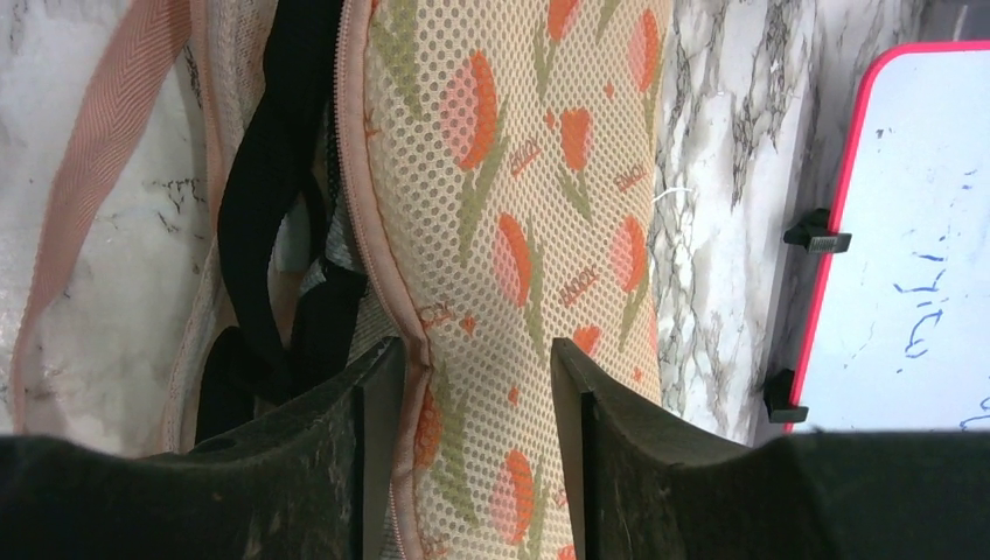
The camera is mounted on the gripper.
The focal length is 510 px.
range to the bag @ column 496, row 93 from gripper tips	71 millimetres
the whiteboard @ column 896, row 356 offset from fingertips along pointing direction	127 millimetres
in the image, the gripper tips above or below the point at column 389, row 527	above
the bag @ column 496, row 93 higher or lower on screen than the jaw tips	higher
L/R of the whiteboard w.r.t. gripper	right
